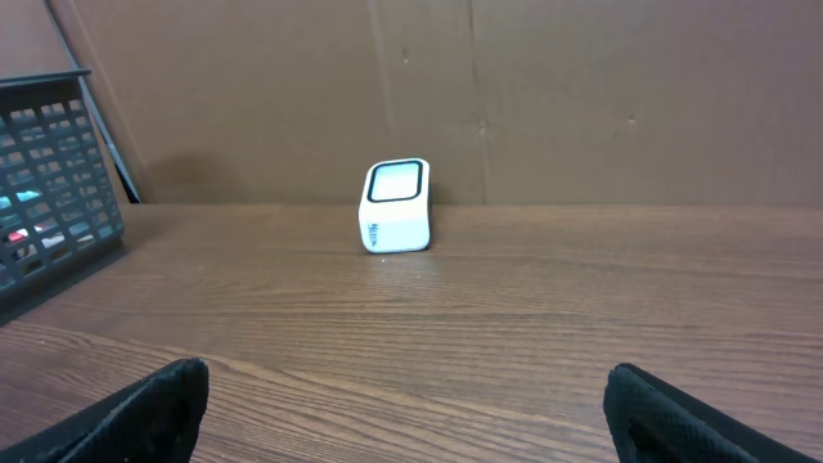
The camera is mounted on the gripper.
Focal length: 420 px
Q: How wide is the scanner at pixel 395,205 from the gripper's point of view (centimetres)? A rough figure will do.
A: 9 cm.
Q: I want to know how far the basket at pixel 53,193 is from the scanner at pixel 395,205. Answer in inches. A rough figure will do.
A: 18 in.
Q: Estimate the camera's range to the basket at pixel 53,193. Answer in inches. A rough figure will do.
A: 22 in.
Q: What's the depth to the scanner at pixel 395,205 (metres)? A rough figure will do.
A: 0.53 m.
